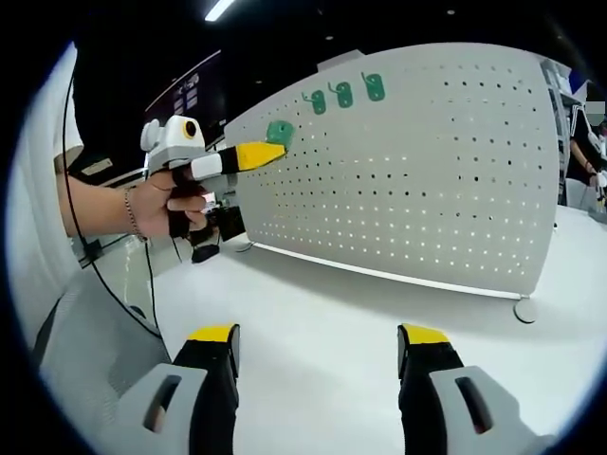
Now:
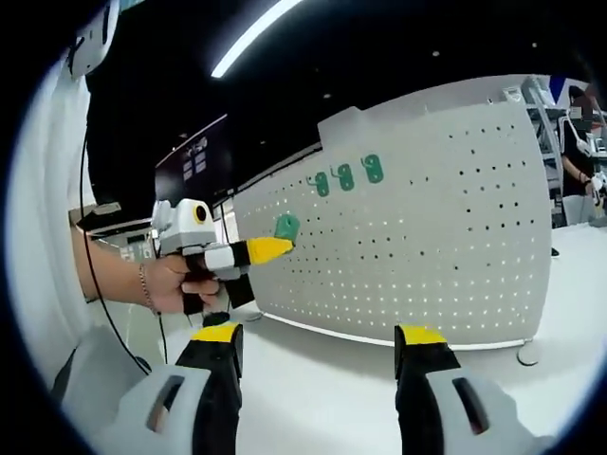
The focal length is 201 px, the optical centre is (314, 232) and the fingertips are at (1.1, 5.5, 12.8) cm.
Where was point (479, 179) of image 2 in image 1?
[485, 110]
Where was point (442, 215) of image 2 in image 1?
[445, 140]
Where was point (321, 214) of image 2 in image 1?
[316, 133]
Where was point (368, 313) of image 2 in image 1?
[362, 238]
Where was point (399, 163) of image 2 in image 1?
[404, 85]
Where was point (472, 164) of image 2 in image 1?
[480, 95]
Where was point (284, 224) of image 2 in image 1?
[276, 130]
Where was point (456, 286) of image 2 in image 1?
[457, 218]
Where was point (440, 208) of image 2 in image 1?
[443, 132]
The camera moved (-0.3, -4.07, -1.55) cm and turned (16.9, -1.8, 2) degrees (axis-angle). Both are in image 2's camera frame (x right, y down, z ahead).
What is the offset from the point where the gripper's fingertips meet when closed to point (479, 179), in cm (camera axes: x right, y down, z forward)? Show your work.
In image 1: (485, 110)
Lens distortion: too large to triangulate
Estimated depth ≈ 19.3 cm
Right of the camera ≈ 21.8 cm
Down from the camera ≈ -7.1 cm
From the fingertips = (right, down, depth) − fingertips = (21.8, -7.1, 19.3) − (1.1, 5.5, 12.8) = (20.7, -12.6, 6.5) cm
If I closed now, would that point be between the fingertips? no
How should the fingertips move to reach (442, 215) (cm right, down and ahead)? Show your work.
In image 1: (445, 140)
Lens distortion: too large to triangulate
Estimated depth ≈ 23.8 cm
Right of the camera ≈ 17.7 cm
Down from the camera ≈ -2.4 cm
From the fingertips = (right, down, depth) − fingertips = (17.7, -2.4, 23.8) − (1.1, 5.5, 12.8) = (16.6, -7.9, 11.0) cm
If I closed now, would that point be between the fingertips? no
